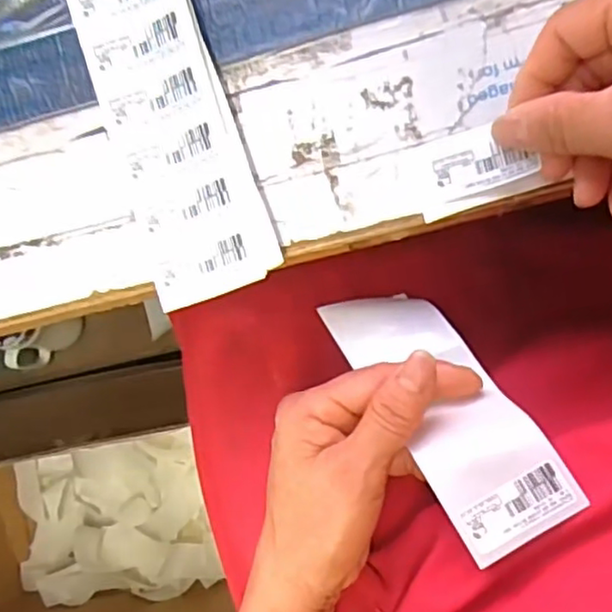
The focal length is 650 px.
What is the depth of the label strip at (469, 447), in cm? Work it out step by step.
Endpoints: (368, 298), (526, 544)
Actual span ≈ 13.3 cm
Span in the image = √((526 − 368)² + (544 − 298)²) = 292 px
Depth = focal length × actual span ÷ span in the image = 650 × 13.3 ÷ 292 = 29.6 cm
